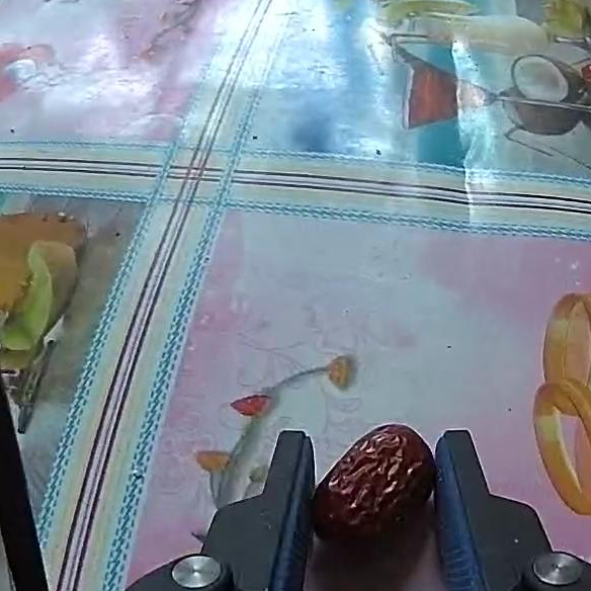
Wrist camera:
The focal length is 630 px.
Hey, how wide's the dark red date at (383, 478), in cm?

1.8 centimeters

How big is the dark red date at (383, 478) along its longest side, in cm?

2.7 centimeters

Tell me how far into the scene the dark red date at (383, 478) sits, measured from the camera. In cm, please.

11.3 centimeters

